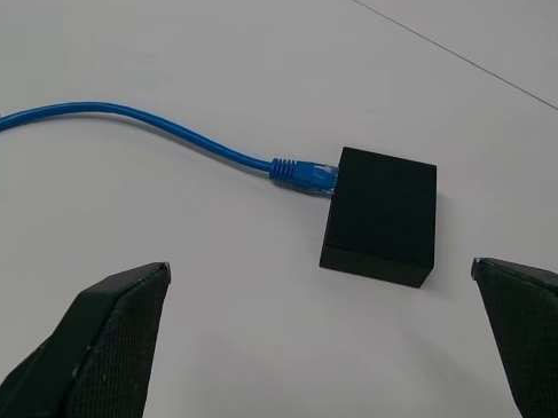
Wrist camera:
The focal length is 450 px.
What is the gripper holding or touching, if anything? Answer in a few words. Nothing
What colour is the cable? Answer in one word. Blue
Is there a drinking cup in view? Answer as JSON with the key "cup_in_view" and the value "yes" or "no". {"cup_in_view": "no"}
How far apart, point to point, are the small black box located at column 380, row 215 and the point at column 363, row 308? 35 mm
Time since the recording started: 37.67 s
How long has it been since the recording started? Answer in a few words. 37.67 s
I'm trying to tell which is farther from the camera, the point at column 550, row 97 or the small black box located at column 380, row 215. the point at column 550, row 97
